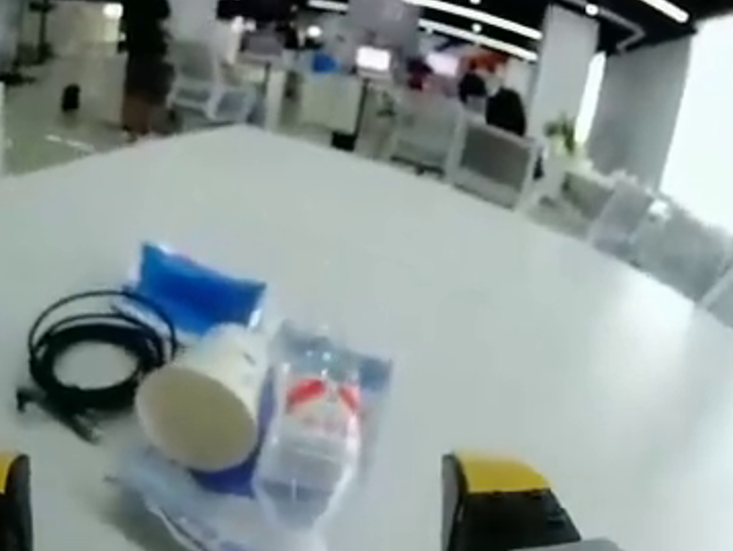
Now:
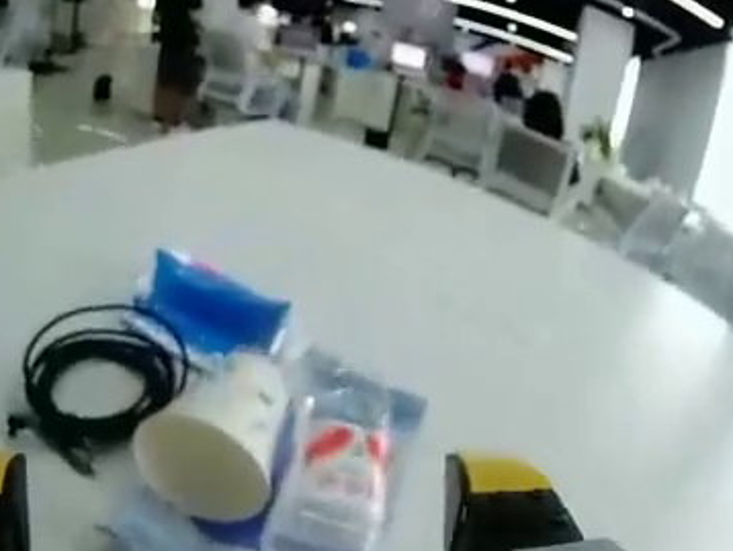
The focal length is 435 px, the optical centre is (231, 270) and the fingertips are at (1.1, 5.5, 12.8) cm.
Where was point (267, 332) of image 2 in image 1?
[245, 310]
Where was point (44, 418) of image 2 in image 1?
[49, 392]
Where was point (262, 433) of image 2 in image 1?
[249, 387]
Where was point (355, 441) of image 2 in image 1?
[329, 390]
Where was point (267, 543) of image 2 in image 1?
[258, 486]
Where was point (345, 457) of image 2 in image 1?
[321, 402]
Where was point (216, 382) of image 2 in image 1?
[203, 348]
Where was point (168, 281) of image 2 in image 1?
[155, 270]
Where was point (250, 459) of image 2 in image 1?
[241, 406]
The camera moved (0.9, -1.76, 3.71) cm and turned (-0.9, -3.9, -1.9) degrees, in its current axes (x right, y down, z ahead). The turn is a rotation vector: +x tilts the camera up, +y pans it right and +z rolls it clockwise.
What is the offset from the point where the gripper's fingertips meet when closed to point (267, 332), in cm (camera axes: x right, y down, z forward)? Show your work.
Match in image 1: (245, 310)
Lens distortion: small
Corrected for the turn = (245, 310) rotated by (0.9, 3.9, 1.9) degrees = (273, 304)
Shift in y = 304 − 332 = -28 px
Pixels from centre = 304 − 270 = 34 px
Depth = (focal length × move down − pixels from centre × move ahead) / shift = (435 × (-1.76) − 34 × 3.71) / (-28) = (-765.6 − 126.14) / (-28) = -891.74 / (-28) = 31.8 cm
Right of the camera = (x − centre x) × depth / focal length = (267 − 231) × 31.8 / 435 = 2.6 cm
Down from the camera = (y − centre y) × depth / focal length = (332 − 270) × 31.8 / 435 = 4.5 cm
From the fingertips = (right, down, depth) − fingertips = (2.6, 4.5, 31.8) − (1.1, 5.5, 12.8) = (1.5, -1.0, 19.0) cm
Between the fingers? no
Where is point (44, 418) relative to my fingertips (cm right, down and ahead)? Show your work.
Match in image 1: (49, 392)
Lens distortion: too large to triangulate
Depth by eye ≈ 23.8 cm
Right of the camera ≈ -11.5 cm
Down from the camera ≈ 9.1 cm
From the fingertips = (right, down, depth) − fingertips = (-11.5, 9.1, 23.8) − (1.1, 5.5, 12.8) = (-12.6, 3.6, 11.0) cm
Between the fingers? no
